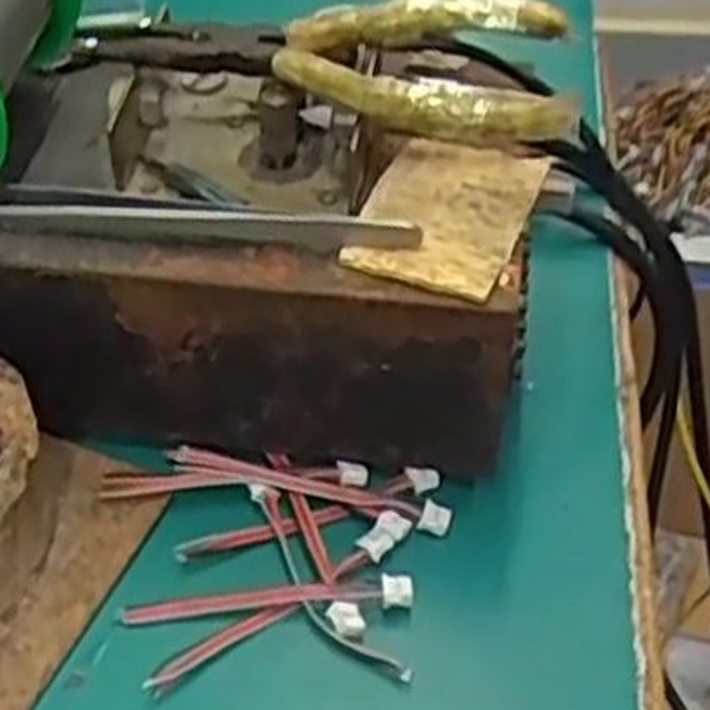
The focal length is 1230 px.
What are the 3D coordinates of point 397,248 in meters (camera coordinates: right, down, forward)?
(0.010, -0.027, 0.309)

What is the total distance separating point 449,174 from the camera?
13.02 inches

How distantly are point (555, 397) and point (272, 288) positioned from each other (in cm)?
11.1

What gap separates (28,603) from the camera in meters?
0.31

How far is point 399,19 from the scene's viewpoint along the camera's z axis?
335mm

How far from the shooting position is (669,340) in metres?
0.45

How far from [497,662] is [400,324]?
8.9 cm

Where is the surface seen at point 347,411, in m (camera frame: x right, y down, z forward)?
(-0.002, 0.015, 0.336)

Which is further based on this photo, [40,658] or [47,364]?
[47,364]

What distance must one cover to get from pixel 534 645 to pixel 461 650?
19mm

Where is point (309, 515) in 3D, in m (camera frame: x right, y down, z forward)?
(-0.013, 0.044, 0.335)

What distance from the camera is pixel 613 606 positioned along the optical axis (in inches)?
12.96

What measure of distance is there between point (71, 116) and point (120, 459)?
0.334 ft

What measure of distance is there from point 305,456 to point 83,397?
6.5cm

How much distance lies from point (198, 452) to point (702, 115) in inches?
35.19

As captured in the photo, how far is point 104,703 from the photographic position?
29.7 centimetres

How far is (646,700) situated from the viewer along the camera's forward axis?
0.31 metres

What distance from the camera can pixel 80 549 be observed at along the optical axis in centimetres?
32.7

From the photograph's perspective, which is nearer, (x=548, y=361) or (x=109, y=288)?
(x=109, y=288)

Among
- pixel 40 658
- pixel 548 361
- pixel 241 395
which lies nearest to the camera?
pixel 40 658

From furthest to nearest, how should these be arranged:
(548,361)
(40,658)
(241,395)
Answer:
(548,361)
(241,395)
(40,658)

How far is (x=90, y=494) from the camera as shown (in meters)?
0.34
